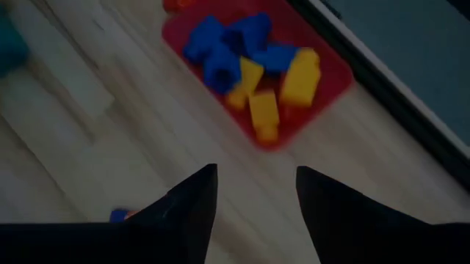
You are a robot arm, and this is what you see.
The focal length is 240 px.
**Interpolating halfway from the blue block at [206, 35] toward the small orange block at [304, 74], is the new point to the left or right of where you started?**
right

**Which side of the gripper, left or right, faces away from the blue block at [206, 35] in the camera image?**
right

